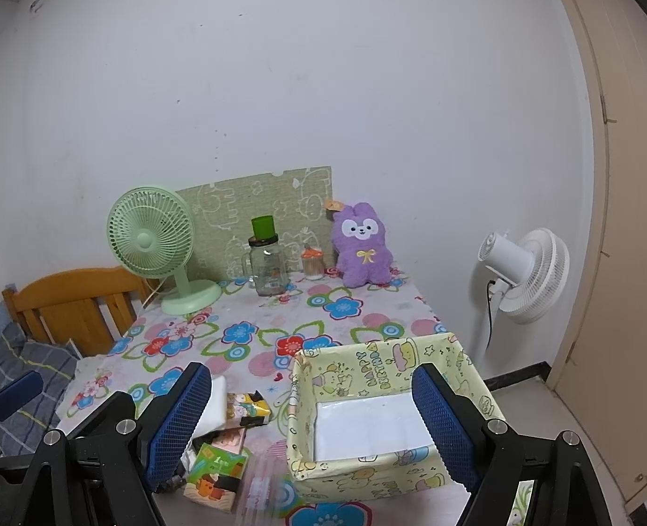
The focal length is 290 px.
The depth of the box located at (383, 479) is 19.5cm.
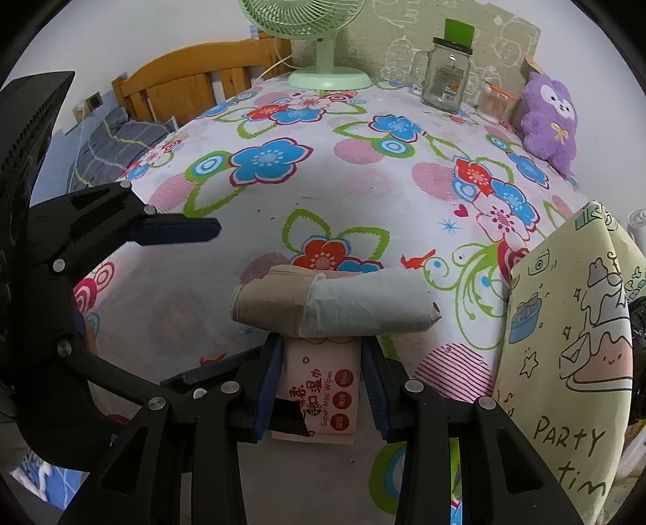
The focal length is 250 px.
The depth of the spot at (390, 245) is 17.0cm.
